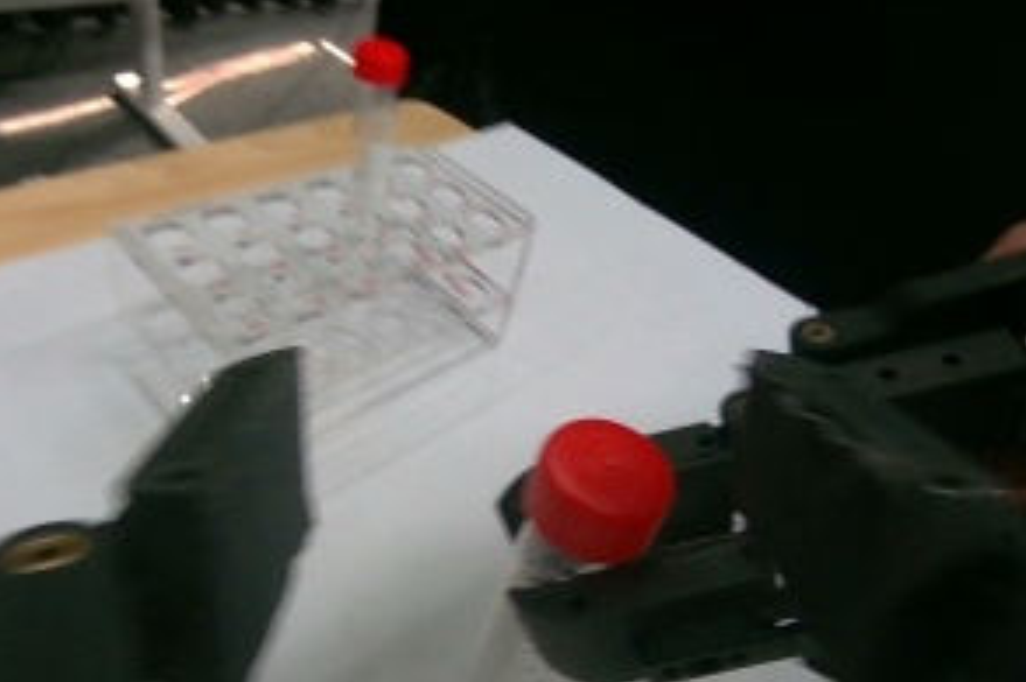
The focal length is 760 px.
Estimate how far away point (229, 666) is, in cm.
7.8
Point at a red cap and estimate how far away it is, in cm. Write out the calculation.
Position in the image: (597, 491)
Endpoints: (567, 555), (630, 430)
Size in the image = √((630 − 567)² + (555 − 430)²) = 140 px
Actual size ≈ 2.2 cm
Distance = focal length × actual size ÷ size in the image = 760 × 2.2 ÷ 140 = 11.9 cm
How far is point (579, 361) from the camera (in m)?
0.38
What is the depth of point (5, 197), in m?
0.43
